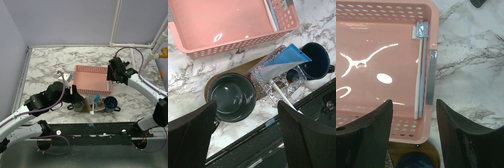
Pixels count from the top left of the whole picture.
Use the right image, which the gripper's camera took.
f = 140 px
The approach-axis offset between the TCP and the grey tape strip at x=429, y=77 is 5.4 cm.
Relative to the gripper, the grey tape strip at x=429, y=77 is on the right.
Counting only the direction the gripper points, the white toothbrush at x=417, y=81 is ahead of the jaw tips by 9.9 cm.
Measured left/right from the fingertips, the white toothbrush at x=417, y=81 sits 0.3 cm to the right.
